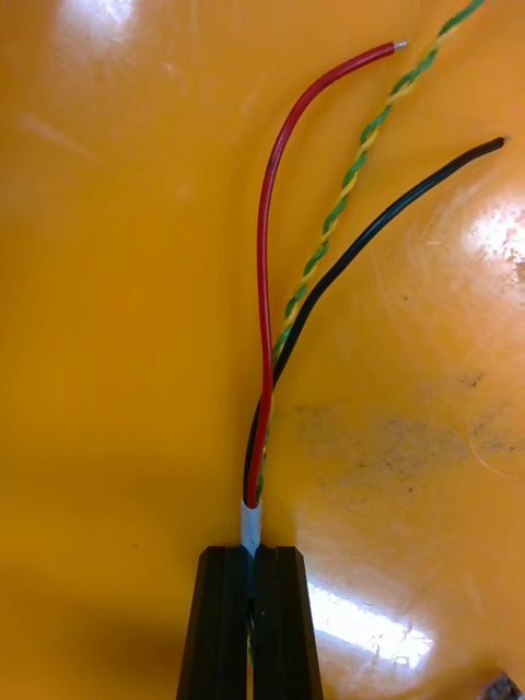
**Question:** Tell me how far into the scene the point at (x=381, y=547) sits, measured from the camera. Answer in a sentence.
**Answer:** It's 0.100 metres away.

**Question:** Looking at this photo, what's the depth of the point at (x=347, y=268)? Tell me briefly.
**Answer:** Around 0.083 metres.

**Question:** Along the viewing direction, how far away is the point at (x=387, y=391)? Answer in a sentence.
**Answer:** The depth is 0.090 metres.

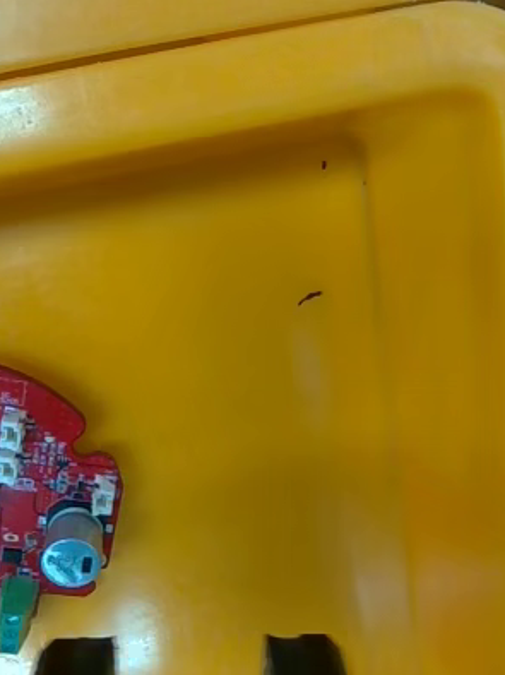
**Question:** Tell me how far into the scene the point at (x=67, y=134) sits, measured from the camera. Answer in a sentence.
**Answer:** It's 0.113 metres away.

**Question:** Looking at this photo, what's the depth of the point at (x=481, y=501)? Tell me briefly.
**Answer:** Around 0.171 metres.

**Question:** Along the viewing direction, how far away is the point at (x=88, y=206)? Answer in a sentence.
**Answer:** The depth is 0.177 metres.

